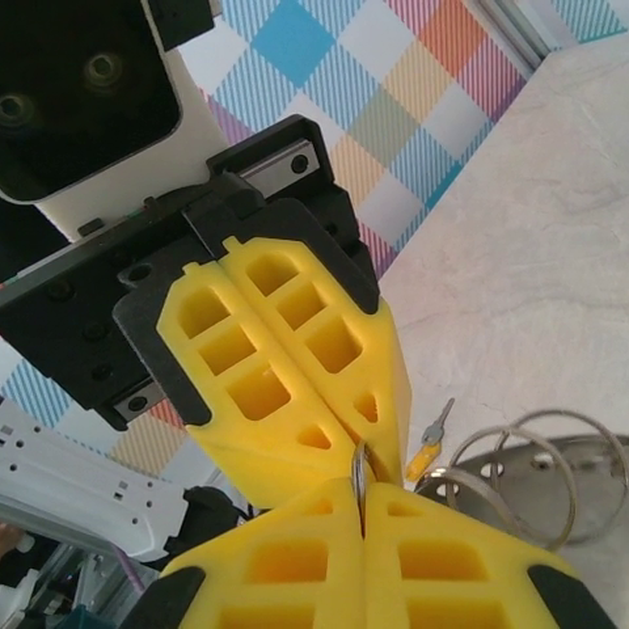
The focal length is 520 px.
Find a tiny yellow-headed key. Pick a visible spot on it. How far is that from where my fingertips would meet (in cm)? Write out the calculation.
Where the fingertips would meet: at (363, 510), depth ≈ 9.3 cm
Tiny yellow-headed key: at (433, 435), depth ≈ 49.7 cm
Forward = object depth − fingertip depth = 49.7 − 9.3 = 40.4 cm
Right of the fingertips ≈ 7.3 cm
Down from the fingertips ≈ 8.0 cm
Straight-line distance = √(forward² + right² + down²) = √(40.4² + 7.3² + 8.0²) = 41.8 cm
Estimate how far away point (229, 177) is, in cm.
13.8
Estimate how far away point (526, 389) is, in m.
0.443
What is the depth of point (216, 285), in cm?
11.6
